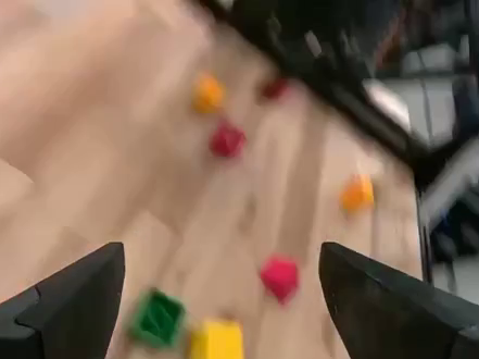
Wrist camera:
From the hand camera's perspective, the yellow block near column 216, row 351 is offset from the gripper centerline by 5 inches down.
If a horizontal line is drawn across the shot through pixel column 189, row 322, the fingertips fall above it.
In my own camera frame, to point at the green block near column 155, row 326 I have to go down.
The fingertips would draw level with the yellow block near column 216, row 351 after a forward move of 4 inches.
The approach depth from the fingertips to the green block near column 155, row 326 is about 4 inches.
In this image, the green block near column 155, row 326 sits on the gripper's left.
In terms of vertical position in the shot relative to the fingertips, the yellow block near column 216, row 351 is further down.
